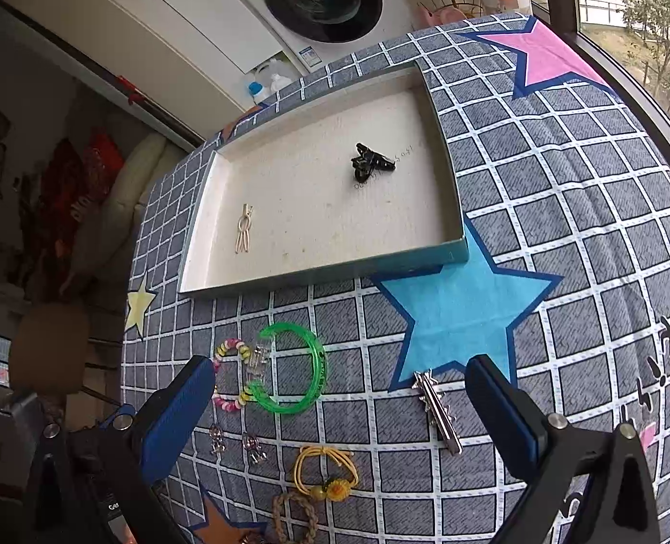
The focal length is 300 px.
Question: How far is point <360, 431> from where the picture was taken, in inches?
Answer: 7.5 in.

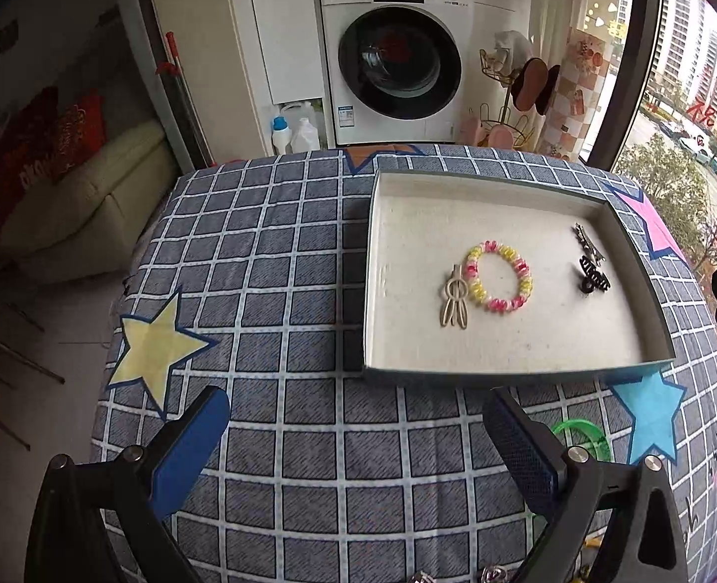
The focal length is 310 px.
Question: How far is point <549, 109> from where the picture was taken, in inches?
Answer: 30.7 in.

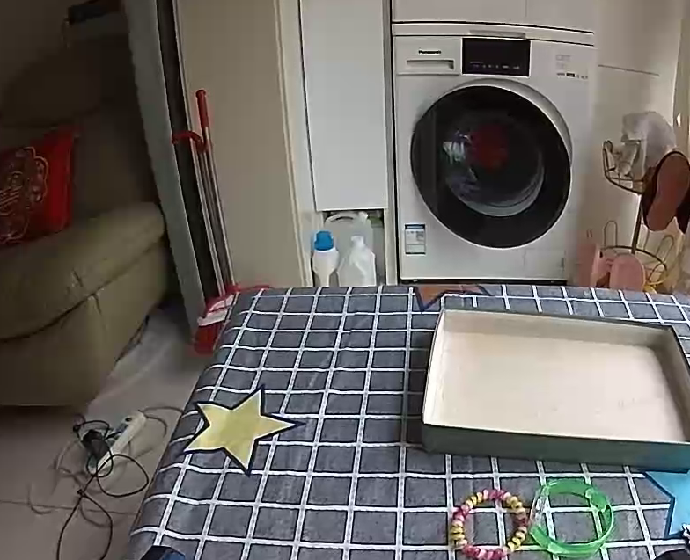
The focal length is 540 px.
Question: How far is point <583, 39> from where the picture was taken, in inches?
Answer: 53.9 in.

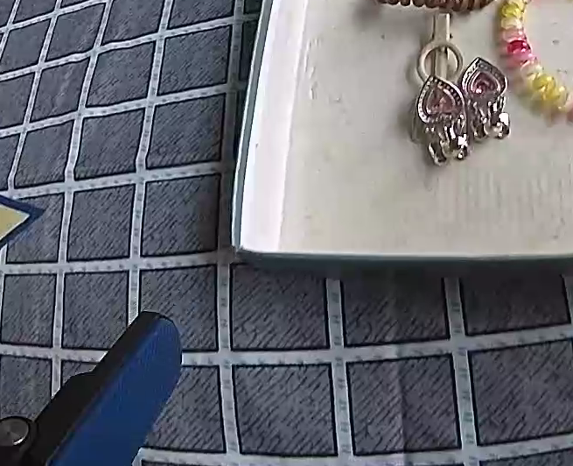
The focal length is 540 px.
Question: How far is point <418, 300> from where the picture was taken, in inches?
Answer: 7.3 in.

